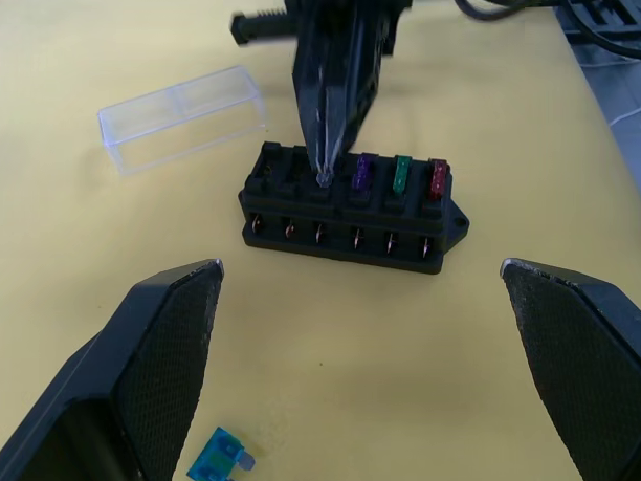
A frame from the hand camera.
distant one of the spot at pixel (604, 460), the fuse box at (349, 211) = fuse box at (349, 211)
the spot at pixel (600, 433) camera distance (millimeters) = 66
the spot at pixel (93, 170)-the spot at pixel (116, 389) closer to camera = spot at pixel (116, 389)
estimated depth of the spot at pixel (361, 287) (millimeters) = 187
